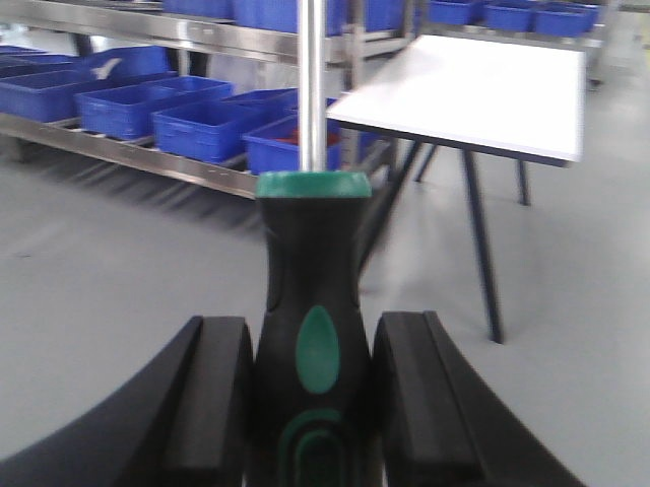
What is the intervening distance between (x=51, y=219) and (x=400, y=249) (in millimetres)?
1545

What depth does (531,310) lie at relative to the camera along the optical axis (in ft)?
5.850

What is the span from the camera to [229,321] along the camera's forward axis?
0.360 feet

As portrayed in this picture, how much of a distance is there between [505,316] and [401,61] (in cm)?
102.3

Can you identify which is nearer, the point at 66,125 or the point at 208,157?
the point at 208,157

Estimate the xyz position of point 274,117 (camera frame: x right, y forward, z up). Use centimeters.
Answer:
(-17.1, 228.5, 47.5)

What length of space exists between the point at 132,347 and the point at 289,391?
1.672 metres

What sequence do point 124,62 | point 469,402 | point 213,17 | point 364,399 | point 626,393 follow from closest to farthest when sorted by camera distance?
point 469,402 < point 364,399 < point 626,393 < point 213,17 < point 124,62

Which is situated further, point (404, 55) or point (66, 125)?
point (66, 125)

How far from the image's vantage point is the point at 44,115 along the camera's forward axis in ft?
7.392

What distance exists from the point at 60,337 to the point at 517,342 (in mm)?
1499

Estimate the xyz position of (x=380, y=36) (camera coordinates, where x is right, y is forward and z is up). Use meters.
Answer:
(0.267, 1.979, 0.729)

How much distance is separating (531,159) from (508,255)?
0.884m

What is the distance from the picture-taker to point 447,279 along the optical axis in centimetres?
192.4

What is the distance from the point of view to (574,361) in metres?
1.591

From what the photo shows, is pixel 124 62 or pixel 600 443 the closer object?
pixel 600 443

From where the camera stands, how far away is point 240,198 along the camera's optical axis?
243.7 centimetres

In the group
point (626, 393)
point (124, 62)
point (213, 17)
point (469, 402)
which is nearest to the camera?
point (469, 402)

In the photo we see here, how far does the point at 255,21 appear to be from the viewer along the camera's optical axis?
5.395 ft

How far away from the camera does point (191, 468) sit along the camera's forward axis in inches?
2.90

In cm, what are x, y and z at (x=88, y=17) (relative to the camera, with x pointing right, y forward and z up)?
(-83.9, 190.0, 76.6)

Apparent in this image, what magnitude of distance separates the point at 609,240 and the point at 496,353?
0.950m

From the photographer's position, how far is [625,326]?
5.682 feet
